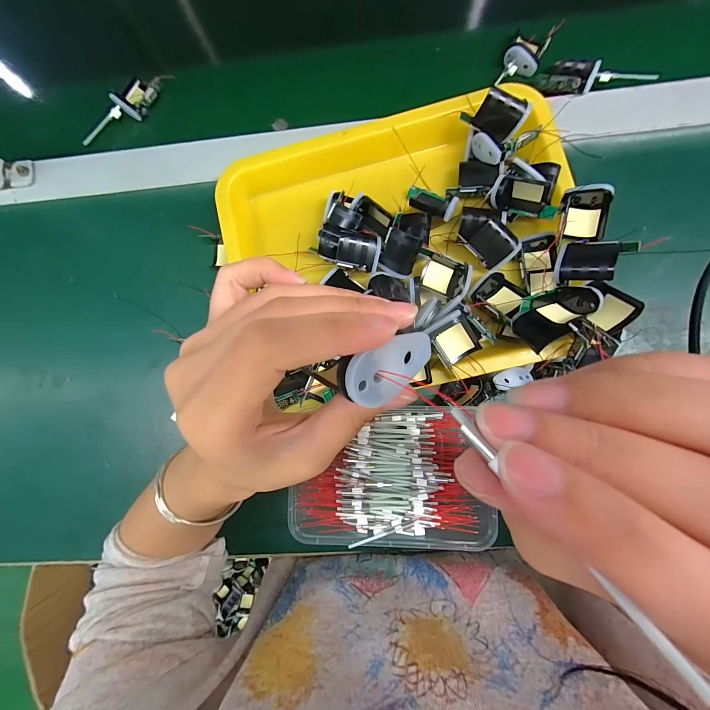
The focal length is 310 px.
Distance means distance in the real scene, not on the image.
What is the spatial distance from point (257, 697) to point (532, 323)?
12.32 inches

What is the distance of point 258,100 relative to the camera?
1.292ft

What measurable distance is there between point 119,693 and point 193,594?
57 millimetres

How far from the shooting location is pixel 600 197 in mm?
262

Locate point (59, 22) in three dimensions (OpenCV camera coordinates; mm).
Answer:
(-641, -722, 676)

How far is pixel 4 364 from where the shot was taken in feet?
1.292

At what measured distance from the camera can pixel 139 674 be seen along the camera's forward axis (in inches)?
6.87

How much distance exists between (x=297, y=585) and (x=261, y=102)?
0.536 m

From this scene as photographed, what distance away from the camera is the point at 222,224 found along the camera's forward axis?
313 mm

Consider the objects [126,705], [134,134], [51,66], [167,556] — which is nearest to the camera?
[126,705]

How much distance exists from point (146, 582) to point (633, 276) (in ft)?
1.642

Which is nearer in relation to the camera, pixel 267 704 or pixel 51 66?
pixel 267 704

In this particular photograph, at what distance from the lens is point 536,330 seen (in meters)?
0.261

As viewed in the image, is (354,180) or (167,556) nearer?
(167,556)

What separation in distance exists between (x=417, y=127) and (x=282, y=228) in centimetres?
16.5

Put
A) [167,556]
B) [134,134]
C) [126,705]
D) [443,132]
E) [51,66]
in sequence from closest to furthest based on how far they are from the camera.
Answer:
[126,705], [167,556], [443,132], [134,134], [51,66]

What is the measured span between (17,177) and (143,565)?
1.476 ft

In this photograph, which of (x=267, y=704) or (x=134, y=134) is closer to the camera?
(x=267, y=704)

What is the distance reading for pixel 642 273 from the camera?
31.5 centimetres

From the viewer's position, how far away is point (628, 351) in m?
0.305

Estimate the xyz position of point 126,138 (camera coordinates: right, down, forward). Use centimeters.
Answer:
(-28.0, -26.6, 38.2)

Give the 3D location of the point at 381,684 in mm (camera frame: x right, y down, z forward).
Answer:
(16, 191, 181)

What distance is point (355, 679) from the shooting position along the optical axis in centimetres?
18.4
